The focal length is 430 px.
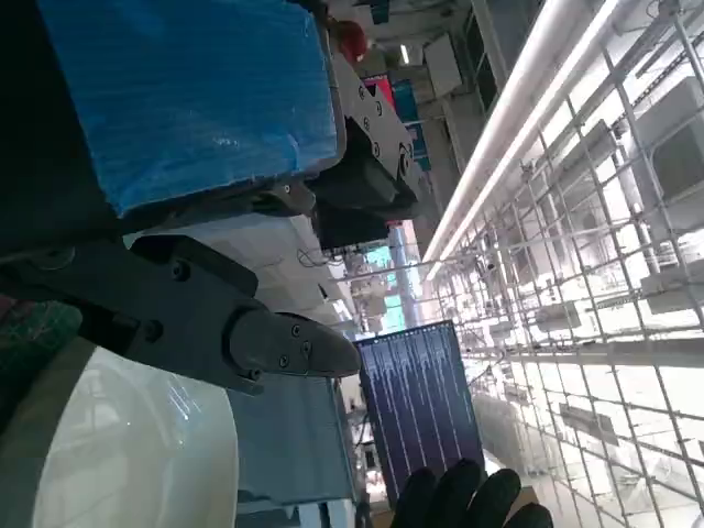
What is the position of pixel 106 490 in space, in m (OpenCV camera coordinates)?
(-0.175, 0.160, 0.306)

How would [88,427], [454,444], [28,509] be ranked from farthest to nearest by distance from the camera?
[454,444] > [88,427] > [28,509]

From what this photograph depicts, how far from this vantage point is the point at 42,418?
221 mm

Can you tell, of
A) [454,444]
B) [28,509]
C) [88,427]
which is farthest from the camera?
[454,444]

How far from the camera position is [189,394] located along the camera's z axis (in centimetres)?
41.5

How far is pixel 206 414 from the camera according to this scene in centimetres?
42.1

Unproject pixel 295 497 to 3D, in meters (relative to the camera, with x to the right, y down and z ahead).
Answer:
(-0.134, 0.562, 1.042)

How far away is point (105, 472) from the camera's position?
12.14 inches

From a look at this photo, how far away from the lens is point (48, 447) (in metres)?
0.207

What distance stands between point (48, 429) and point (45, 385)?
1.59 inches

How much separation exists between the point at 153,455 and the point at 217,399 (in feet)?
0.237

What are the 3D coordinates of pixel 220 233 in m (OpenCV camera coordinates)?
(-0.664, -0.169, 2.205)

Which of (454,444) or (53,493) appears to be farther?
(454,444)

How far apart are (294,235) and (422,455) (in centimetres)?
135.3

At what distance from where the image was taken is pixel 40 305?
0.276 m

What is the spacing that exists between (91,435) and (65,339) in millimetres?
70

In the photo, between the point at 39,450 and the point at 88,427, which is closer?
the point at 39,450

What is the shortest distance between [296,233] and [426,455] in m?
1.353

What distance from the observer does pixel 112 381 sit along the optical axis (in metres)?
0.331

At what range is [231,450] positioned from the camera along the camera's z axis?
42.1cm

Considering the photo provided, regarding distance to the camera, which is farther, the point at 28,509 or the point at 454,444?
the point at 454,444

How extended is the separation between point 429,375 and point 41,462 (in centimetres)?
135.8

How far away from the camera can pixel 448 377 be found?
4.682 ft
